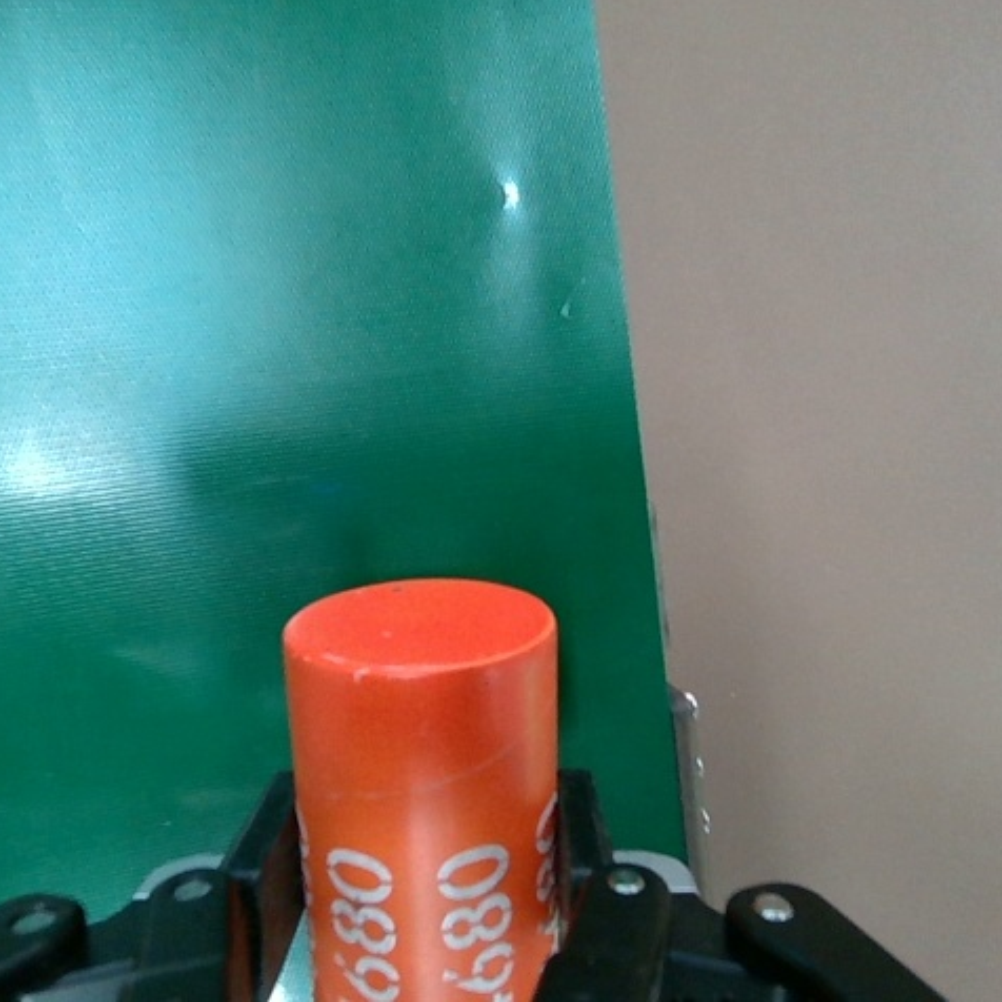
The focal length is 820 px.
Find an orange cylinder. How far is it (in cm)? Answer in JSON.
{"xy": [419, 731], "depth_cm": 11.7}
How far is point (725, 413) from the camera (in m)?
0.255
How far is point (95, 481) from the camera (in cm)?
15.9
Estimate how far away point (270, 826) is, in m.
0.136
